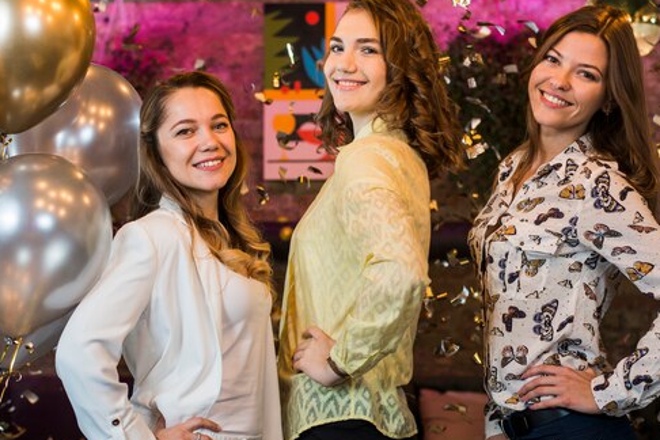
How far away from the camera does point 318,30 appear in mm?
6357

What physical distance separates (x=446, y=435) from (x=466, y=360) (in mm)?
641

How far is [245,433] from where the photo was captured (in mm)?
2180

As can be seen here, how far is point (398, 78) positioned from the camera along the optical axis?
7.45ft

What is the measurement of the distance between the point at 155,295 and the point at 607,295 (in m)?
0.90

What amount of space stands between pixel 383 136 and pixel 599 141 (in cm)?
47

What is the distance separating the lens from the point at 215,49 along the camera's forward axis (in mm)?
6441

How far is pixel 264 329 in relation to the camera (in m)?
2.26

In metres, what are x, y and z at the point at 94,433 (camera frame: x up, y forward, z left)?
(-0.39, 2.08, 0.42)

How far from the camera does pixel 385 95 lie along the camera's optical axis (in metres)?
2.26

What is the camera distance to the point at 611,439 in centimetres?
221

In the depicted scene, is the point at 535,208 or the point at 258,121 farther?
the point at 258,121

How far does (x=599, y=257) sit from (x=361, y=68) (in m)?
0.60

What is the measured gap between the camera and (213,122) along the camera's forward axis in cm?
230

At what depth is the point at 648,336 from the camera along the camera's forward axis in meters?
2.22

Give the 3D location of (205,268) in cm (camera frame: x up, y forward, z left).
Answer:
(-9, 216, 23)

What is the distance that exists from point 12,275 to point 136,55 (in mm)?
4265

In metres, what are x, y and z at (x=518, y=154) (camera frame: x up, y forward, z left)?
(0.15, 2.54, -0.41)

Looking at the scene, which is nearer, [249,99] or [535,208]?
[535,208]

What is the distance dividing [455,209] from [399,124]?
4.27 metres

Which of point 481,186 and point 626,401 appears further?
point 481,186
